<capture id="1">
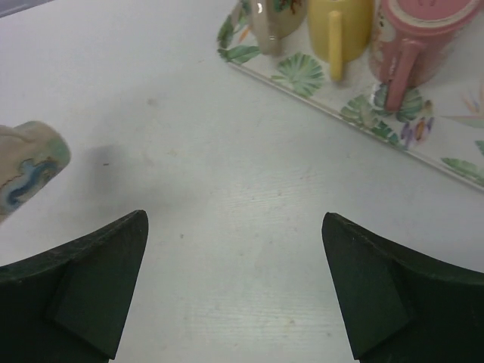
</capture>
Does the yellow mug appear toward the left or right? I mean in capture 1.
right
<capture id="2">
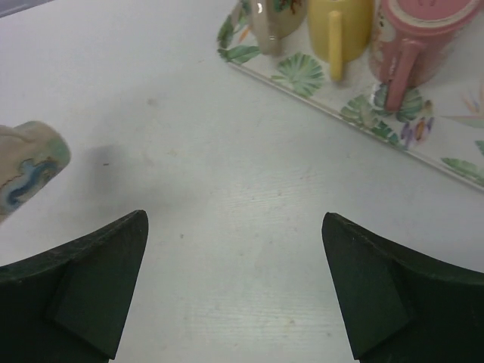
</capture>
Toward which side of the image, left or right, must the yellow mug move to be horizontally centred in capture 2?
left
